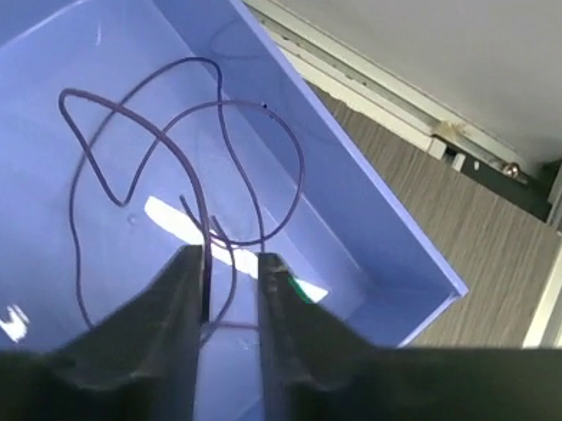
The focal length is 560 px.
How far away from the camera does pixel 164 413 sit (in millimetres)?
73

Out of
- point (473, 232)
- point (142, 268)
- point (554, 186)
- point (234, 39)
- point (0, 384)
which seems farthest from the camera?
point (554, 186)

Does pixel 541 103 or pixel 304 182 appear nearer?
pixel 304 182

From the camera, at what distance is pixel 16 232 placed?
0.257 metres

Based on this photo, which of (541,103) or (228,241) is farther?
(541,103)

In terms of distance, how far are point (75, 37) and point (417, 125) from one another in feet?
0.701

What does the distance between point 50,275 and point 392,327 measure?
159 millimetres

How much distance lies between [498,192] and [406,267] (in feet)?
0.435

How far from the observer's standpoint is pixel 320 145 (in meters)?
0.244

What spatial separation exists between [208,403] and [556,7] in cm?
24.8

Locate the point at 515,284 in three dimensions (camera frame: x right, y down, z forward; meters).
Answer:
(0.132, 0.042, 0.329)

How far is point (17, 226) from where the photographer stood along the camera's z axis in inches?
10.15

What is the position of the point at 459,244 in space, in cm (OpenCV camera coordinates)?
(9.9, 1.9, 32.3)

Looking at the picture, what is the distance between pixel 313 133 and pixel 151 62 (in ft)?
0.330

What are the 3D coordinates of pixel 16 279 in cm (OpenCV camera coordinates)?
(-12.4, 3.3, 25.5)

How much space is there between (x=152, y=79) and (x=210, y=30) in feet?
0.148

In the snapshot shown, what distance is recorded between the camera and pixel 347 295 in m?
0.297

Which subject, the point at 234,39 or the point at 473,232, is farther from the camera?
the point at 473,232

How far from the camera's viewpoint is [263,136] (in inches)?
11.45

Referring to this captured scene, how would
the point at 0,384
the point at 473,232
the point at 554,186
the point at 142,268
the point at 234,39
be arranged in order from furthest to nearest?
the point at 554,186
the point at 473,232
the point at 142,268
the point at 234,39
the point at 0,384

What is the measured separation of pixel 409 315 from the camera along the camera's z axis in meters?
0.247

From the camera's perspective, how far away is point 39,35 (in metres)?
0.271

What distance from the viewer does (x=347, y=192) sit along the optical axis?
0.831ft
